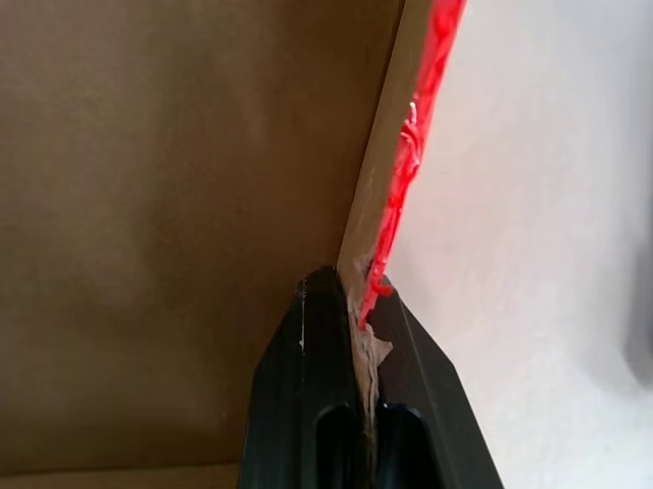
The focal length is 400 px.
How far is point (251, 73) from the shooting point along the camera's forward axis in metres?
0.092

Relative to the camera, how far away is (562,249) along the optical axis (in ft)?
0.384

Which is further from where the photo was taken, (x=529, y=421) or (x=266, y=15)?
(x=529, y=421)

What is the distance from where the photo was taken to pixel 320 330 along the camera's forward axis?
0.069 m

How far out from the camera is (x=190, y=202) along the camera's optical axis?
0.305 ft

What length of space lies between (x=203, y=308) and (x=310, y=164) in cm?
4.3

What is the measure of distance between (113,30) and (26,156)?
3.3 centimetres

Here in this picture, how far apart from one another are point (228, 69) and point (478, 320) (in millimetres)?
94

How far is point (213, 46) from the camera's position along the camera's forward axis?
90mm

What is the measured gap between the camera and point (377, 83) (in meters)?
0.097

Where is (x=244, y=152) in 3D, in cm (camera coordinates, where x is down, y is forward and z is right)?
(-2.1, 9.4, -1.8)

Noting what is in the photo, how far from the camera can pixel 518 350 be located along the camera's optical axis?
118mm

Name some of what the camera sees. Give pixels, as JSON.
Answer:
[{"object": "red tape", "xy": [413, 153]}]

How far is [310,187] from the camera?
0.323 ft

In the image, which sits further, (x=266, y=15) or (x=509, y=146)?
(x=509, y=146)

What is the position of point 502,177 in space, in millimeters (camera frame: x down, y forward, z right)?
(-19, 116, 52)

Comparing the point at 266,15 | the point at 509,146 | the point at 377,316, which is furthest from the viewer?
the point at 509,146
